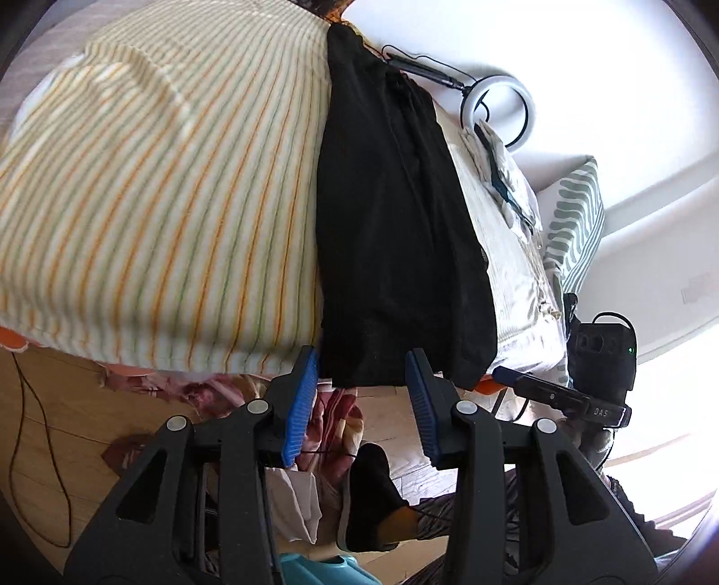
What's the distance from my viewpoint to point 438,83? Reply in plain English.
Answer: About 502 mm.
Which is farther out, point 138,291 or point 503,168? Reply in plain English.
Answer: My answer is point 503,168.
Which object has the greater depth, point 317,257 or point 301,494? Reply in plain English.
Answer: The more distant is point 301,494.
